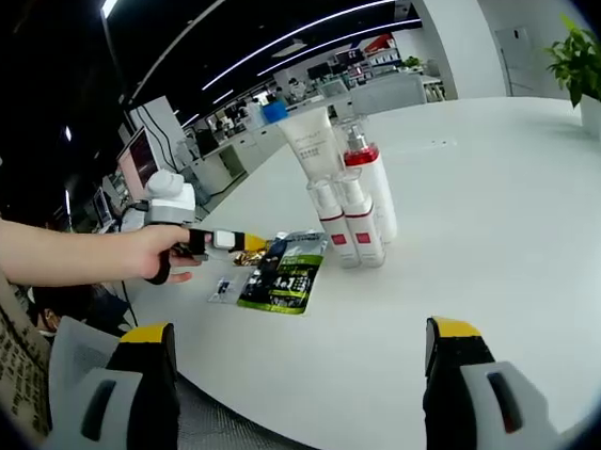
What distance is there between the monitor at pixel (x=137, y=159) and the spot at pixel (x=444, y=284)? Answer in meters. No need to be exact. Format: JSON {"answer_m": 0.86}
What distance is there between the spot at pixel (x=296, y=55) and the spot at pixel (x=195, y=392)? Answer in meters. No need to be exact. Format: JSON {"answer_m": 5.89}
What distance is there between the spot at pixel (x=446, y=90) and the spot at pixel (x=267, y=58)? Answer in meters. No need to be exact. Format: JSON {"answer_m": 4.29}
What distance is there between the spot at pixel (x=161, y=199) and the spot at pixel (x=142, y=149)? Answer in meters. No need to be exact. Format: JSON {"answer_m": 0.49}
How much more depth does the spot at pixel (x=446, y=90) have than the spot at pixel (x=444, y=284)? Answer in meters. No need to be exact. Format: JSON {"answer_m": 1.71}
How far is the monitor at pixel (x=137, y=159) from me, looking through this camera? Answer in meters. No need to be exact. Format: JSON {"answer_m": 0.59}
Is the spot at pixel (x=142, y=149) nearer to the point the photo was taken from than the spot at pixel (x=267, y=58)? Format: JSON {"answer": true}
